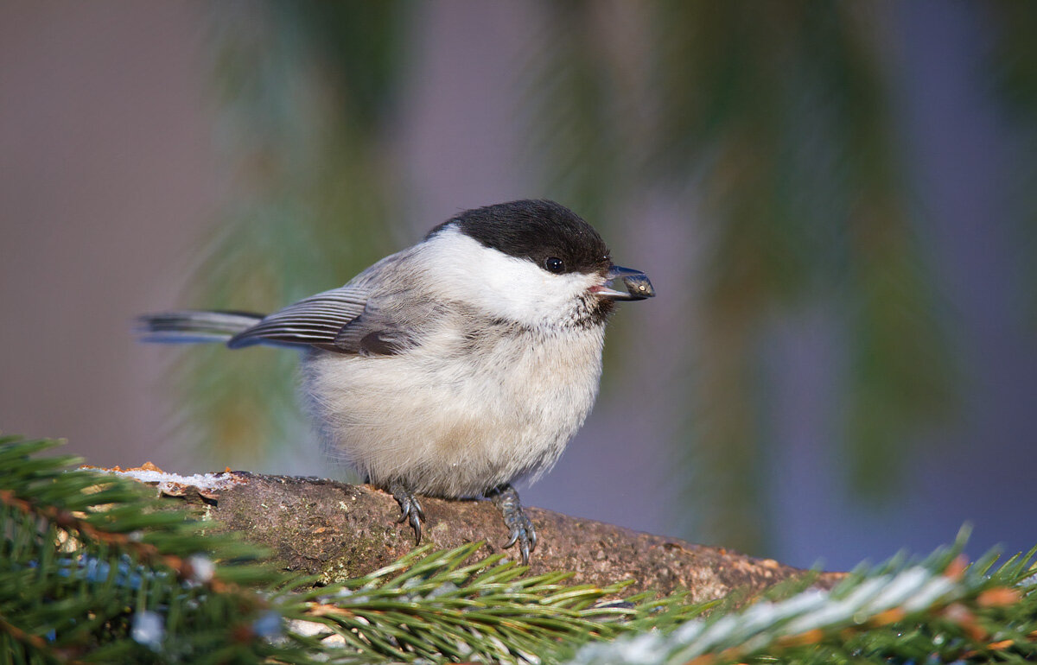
Distance of the point at (1018, 110) from the lens? No need to be exact. Spell it out.
Nineteen centimetres

How far back from the lens is the bird @ (448, 353)? No need to be exact. Spell it out.
Nineteen centimetres

Can you tell how far the point at (818, 122) is from the camera? No need to be exact. Spell it out.
Twenty centimetres

